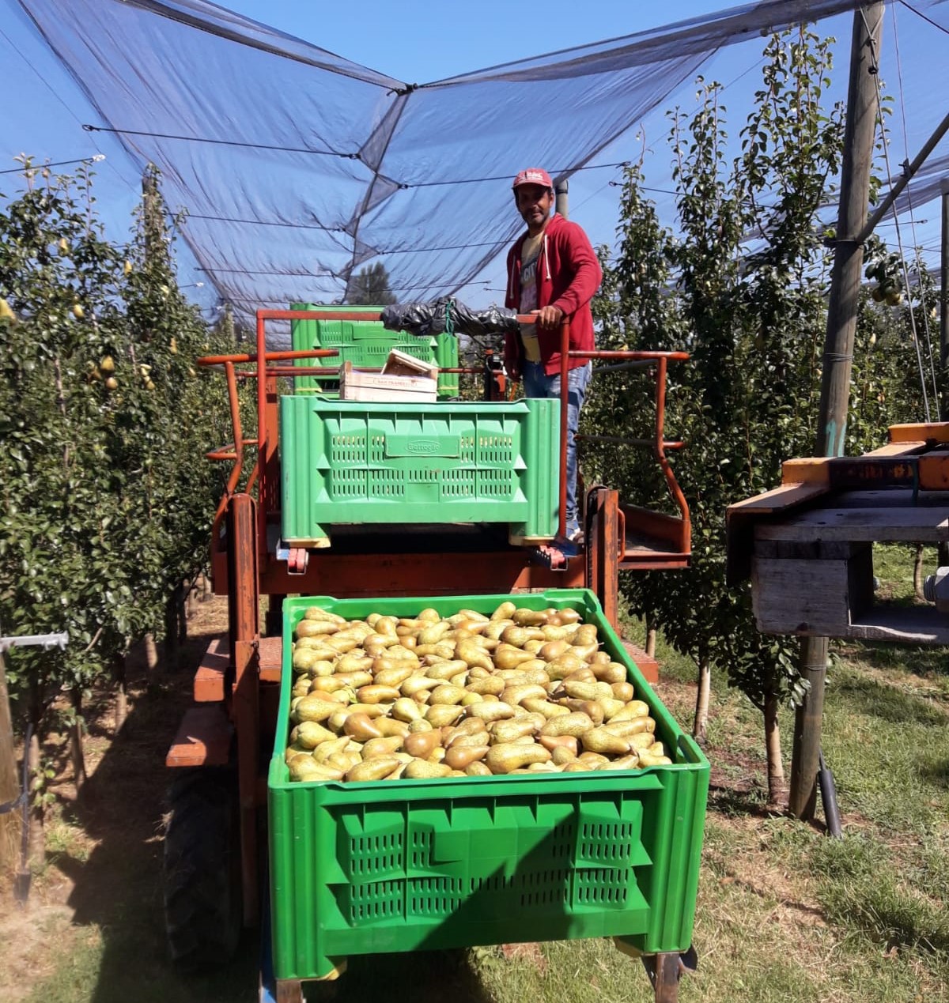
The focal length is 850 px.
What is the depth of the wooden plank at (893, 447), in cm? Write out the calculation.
Edges: (860, 456), (925, 443)
Physical size ≈ 19.3 cm
Apparent size = √((925 - 860)² + (456 - 443)²) = 66 px
Depth = focal length · physical size / apparent size = 850 · 19.3 / 66 = 248.6 cm
